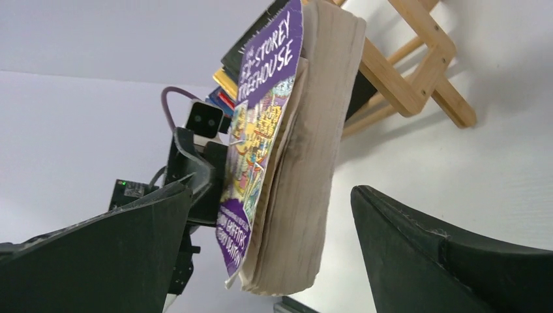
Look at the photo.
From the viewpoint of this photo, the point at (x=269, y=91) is 208mm away.
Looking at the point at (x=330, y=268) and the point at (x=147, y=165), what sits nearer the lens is the point at (x=330, y=268).
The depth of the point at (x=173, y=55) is 816mm.
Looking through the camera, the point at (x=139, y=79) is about 920mm away.
